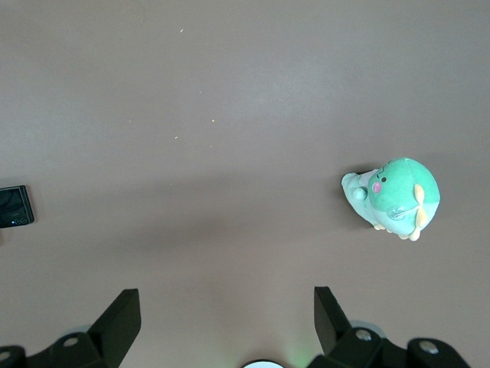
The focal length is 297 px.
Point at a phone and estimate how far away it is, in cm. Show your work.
Location: (15, 207)
Opposite edges: (12, 187), (17, 226)
Apparent size = sqrt((17 - 12)**2 + (226 - 187)**2) = 39 px
Actual size ~ 8.5 cm
Distance from the camera = focal length * actual size / apparent size = 297 * 8.5 / 39 = 64.7 cm
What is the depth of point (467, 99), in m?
0.587
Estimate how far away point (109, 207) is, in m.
0.630
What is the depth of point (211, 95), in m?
0.587
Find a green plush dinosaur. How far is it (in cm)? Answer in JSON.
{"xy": [394, 197], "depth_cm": 45.2}
